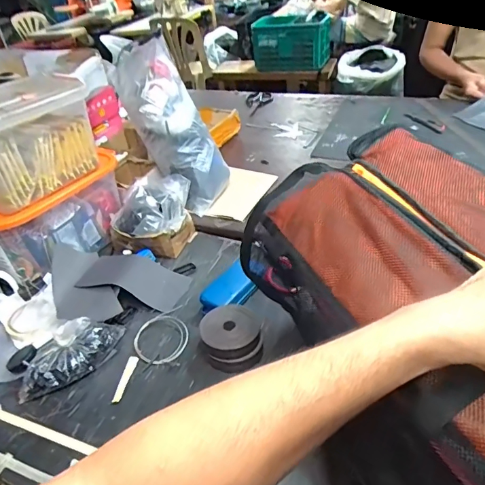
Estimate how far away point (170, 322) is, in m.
0.734
